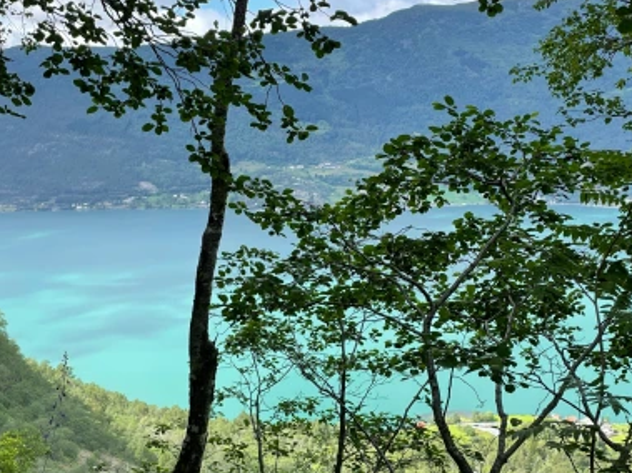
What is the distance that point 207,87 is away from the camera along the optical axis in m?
3.40

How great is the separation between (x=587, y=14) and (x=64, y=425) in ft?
212

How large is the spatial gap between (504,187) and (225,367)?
18.8ft

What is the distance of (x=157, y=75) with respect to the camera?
322 cm

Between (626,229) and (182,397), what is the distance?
248 feet

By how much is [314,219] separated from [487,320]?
6.58 feet

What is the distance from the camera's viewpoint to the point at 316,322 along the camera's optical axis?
26.2 feet

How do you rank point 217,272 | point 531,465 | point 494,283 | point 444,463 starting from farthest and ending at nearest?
point 531,465 > point 444,463 > point 217,272 > point 494,283

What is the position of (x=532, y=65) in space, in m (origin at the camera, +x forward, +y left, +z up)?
(8.13, -2.69, 2.12)

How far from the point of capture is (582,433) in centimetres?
268

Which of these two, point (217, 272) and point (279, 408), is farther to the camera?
point (279, 408)

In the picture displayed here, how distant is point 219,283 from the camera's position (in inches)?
257

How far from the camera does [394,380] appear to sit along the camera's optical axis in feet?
24.8

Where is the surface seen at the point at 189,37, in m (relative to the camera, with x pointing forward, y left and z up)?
(3.04, 0.58, 0.92)

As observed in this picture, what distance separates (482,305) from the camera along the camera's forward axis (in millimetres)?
4330

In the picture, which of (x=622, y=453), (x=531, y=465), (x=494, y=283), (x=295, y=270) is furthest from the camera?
(x=531, y=465)

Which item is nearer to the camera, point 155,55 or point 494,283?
point 155,55

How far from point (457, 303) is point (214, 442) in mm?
6304

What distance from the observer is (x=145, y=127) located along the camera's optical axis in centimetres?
373

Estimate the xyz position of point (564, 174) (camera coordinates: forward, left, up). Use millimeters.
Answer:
(4500, -1708, 430)

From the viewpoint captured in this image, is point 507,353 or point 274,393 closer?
point 507,353

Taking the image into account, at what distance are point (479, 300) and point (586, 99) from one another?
4272 mm

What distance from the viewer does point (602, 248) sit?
3.69m
